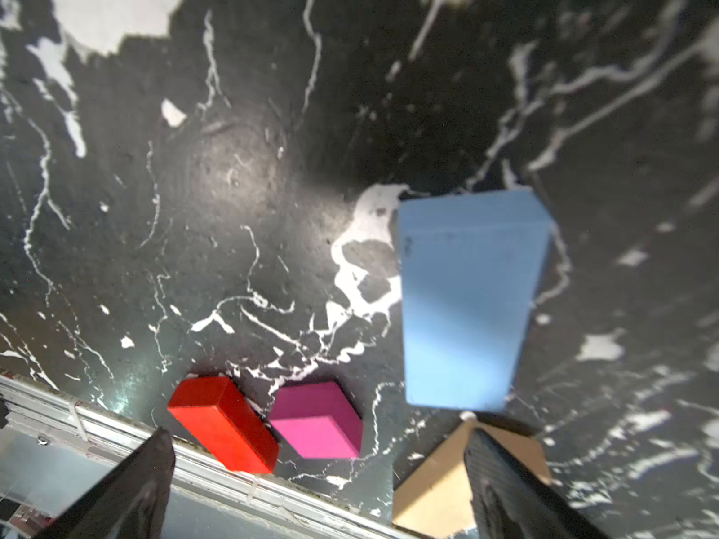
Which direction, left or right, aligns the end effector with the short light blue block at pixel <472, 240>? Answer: right
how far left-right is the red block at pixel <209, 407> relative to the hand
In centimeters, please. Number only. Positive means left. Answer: +4.9
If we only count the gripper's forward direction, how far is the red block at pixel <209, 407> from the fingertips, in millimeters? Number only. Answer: 30
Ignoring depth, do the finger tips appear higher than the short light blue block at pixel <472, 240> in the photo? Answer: no
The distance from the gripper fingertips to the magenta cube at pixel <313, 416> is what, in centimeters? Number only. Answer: 2.2
